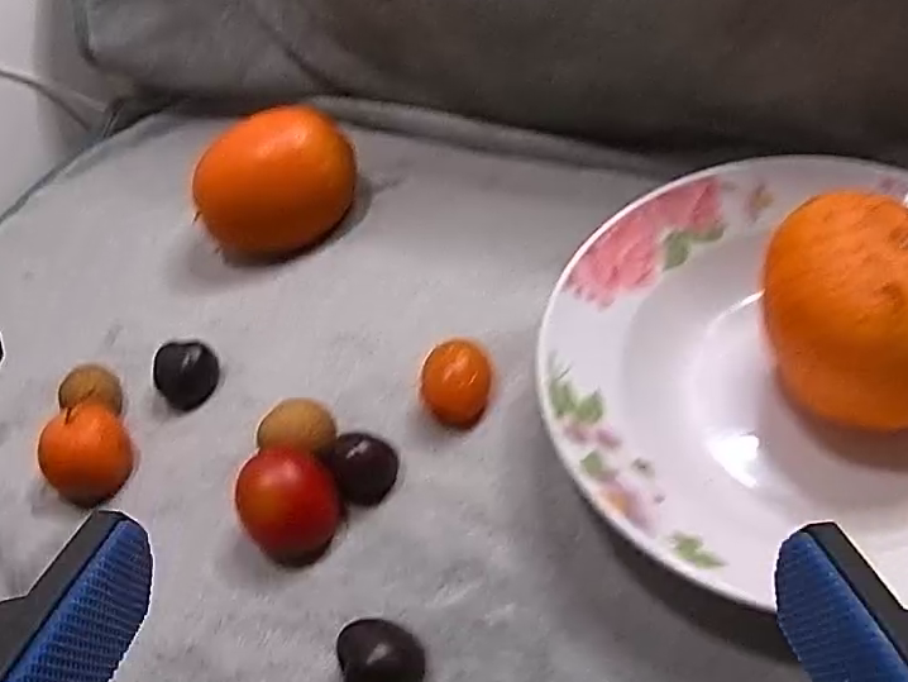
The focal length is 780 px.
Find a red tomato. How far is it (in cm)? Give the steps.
Pixel: (287, 502)
Edges: (247, 462), (328, 543)
Span in pixels = √((328 - 247)² + (543 - 462)²) = 115 px
Actual span ≈ 3.5 cm
Distance from the camera = focal length × actual span / span in pixels = 780 × 3.5 / 115 = 23.7 cm
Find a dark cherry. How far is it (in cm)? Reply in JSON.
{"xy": [378, 657], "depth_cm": 18.4}
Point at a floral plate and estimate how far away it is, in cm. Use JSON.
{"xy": [667, 416], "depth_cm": 23.0}
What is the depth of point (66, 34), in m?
0.47
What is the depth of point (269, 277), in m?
0.34
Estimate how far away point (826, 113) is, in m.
0.27
